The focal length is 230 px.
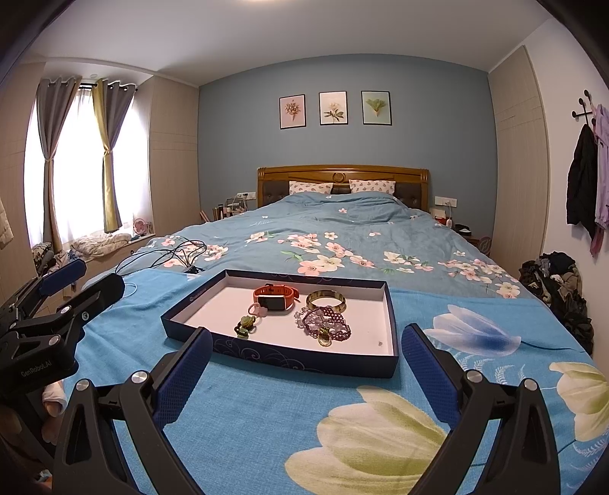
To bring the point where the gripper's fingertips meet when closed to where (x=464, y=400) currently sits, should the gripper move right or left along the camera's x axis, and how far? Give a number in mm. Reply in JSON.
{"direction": "right", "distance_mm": 52}

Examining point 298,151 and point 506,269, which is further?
point 298,151

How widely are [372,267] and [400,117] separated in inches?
79.95

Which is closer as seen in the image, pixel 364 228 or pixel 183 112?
pixel 364 228

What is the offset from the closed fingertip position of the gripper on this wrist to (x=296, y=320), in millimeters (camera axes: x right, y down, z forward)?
(-14, 43, 198)

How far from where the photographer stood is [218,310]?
0.348 meters

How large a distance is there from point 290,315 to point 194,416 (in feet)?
0.665

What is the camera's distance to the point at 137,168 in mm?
1979

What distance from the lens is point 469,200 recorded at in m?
1.956

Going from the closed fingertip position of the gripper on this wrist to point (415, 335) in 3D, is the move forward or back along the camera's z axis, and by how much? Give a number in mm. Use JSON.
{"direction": "back", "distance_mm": 32}

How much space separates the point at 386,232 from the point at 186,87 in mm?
2991

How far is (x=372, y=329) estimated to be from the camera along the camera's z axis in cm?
29.9

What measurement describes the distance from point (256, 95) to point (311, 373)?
2.921 m

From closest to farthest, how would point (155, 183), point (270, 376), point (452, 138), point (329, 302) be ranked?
point (270, 376)
point (329, 302)
point (452, 138)
point (155, 183)

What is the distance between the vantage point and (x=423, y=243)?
3.374 feet

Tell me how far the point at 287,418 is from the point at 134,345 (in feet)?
0.761

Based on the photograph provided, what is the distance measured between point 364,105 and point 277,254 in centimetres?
213.1

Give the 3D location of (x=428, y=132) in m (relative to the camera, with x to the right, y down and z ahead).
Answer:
(1.245, -1.328, 1.857)

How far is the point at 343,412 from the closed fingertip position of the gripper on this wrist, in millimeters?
115

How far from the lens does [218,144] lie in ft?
8.236

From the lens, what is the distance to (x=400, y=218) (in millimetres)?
1669

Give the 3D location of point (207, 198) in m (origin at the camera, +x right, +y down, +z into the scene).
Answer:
(-1.297, -0.859, 2.807)

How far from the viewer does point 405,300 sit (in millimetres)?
358

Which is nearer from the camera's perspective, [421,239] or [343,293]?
[343,293]

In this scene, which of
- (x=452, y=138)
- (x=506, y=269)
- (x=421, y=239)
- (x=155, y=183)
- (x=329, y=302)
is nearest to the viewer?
(x=329, y=302)

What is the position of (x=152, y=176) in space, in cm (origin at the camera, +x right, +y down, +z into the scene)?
(-166.9, -95.8, 202.4)

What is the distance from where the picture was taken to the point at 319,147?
2233mm
